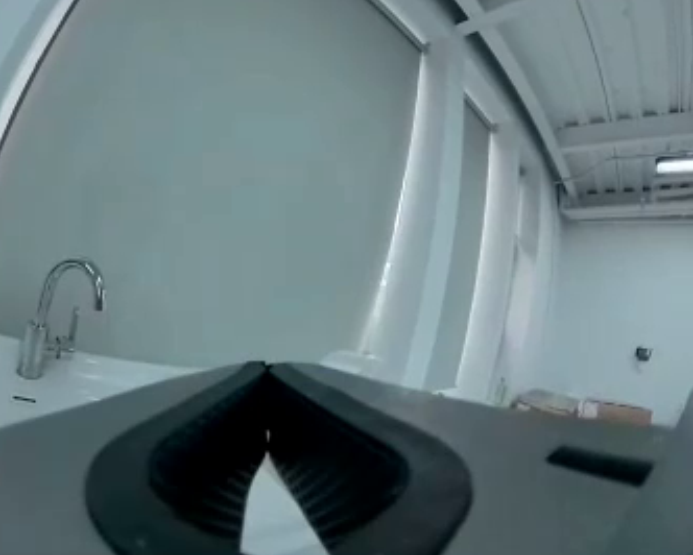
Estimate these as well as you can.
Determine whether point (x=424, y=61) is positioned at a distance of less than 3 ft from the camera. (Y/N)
N
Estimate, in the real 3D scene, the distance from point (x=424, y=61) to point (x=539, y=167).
approx 6.4 ft
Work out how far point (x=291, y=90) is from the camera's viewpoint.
It's about 3.3 ft away.
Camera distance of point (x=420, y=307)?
The camera is 4.8 ft from point (x=420, y=307).
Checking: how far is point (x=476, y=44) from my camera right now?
Estimated at 5.7 ft.
